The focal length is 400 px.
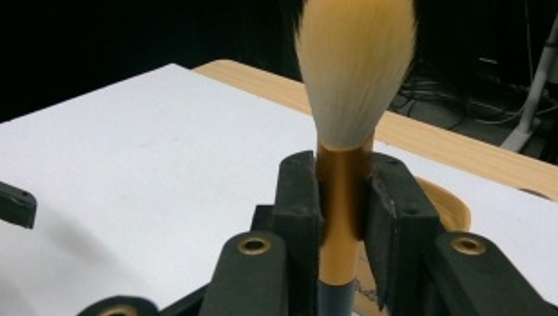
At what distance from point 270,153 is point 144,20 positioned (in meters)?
1.103

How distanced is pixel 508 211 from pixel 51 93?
1227mm

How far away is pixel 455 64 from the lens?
6.275ft

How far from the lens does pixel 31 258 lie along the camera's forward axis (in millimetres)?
324

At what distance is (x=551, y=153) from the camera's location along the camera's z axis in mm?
1014

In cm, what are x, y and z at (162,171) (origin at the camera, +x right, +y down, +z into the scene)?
(-11.9, 1.4, 41.2)

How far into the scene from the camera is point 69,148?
0.461m

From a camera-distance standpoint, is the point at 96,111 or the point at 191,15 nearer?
the point at 96,111

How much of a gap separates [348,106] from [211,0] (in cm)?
156.7

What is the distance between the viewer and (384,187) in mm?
83

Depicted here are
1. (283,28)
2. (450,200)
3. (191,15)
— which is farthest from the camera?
(283,28)

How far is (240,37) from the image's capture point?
1603 millimetres

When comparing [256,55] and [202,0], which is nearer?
[202,0]

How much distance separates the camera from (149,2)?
1328 mm

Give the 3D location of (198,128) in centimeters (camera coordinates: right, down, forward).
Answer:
(-9.6, -3.6, 48.0)

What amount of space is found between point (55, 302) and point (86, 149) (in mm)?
210

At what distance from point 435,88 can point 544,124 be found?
52.7 cm

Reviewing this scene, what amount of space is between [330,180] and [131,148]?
0.403 meters

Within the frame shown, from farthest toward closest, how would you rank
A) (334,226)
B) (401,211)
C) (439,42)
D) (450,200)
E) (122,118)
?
(439,42), (122,118), (450,200), (334,226), (401,211)

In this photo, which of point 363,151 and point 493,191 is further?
point 493,191

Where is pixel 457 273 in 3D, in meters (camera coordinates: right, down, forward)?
(0.028, 0.018, 0.059)

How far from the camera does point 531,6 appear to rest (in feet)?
5.095

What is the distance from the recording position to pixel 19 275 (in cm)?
31.1
